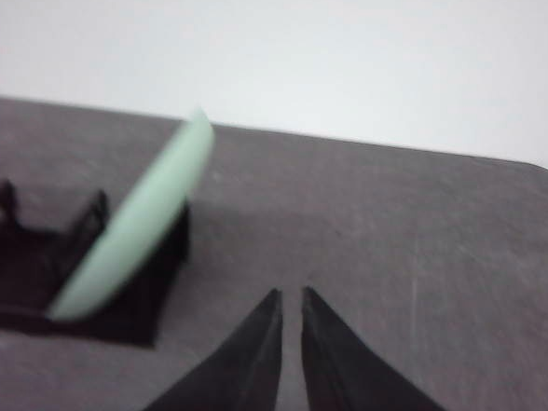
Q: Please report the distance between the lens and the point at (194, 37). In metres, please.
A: about 0.677 m
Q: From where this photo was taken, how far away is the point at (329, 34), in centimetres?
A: about 65.5 cm
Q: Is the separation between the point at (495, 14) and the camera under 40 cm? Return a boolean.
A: false
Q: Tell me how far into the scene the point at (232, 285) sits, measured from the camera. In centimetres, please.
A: about 40.9 cm
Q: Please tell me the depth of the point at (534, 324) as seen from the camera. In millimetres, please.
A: about 401 mm
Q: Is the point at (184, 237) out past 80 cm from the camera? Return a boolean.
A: false
